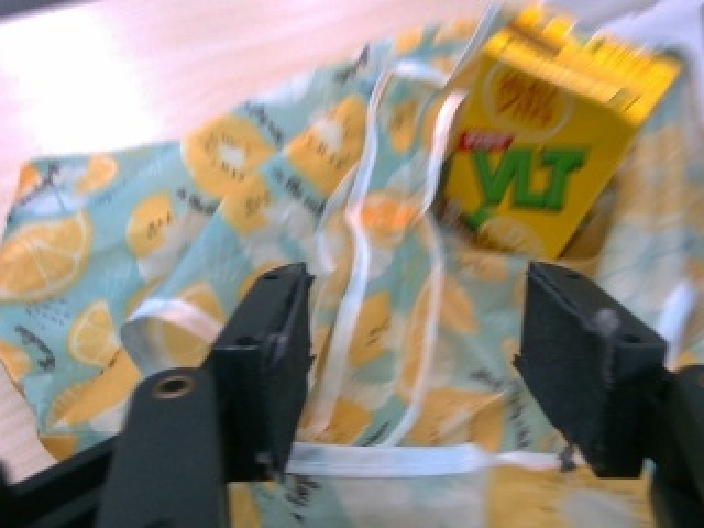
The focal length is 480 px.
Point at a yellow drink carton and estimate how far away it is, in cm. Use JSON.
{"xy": [570, 86], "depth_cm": 16.2}
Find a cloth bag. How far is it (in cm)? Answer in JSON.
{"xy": [148, 227], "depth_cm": 21.2}
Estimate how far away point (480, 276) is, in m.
0.222
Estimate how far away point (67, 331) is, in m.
0.195
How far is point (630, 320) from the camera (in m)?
0.078
